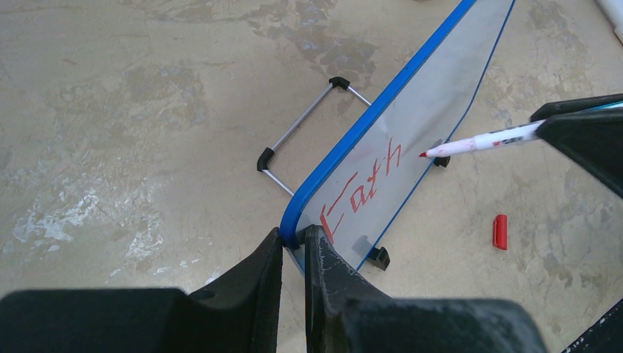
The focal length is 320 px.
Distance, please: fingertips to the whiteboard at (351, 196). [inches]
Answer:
1.4 in, roughly.
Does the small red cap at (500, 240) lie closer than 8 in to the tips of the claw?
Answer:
Nope
